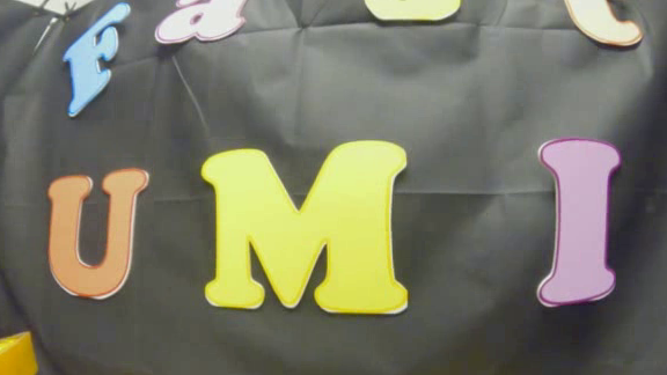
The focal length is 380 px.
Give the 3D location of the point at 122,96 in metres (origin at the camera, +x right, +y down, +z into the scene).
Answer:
(-0.459, -0.246, 0.695)

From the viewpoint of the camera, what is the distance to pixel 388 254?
0.553m

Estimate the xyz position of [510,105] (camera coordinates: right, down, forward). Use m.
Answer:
(0.290, -0.167, 0.560)

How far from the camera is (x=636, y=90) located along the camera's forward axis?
49.0 cm

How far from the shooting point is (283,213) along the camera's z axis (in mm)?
593

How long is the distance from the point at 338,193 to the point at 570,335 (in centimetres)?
47.6

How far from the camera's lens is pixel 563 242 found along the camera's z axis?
1.620 feet

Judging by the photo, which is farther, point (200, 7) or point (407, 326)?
point (200, 7)

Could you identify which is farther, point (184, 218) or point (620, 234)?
point (184, 218)

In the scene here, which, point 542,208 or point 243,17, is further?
point 243,17

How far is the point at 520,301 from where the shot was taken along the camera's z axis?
0.501 meters

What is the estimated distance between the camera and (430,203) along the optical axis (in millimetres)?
554

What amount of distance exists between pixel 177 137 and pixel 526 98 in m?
0.632

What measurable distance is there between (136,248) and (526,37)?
0.861 meters

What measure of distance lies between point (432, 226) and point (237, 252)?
0.321 metres

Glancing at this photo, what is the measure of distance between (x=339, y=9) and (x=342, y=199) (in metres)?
0.439

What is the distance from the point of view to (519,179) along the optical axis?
0.530m

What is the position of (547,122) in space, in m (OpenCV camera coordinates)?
(0.349, -0.140, 0.537)

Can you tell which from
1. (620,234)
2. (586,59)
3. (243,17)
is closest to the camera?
(620,234)

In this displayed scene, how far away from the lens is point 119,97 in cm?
69.4

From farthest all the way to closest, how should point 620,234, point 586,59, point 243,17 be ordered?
point 243,17 → point 586,59 → point 620,234

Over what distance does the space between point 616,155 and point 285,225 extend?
1.887ft

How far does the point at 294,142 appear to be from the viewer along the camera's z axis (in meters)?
0.613
